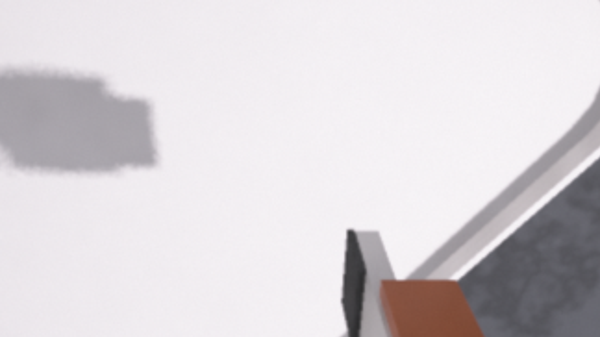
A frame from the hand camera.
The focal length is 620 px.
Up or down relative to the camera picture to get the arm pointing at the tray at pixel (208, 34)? Up
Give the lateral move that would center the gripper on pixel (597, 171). Right by 0.16 meters
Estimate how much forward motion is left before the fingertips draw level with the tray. About 0.08 meters
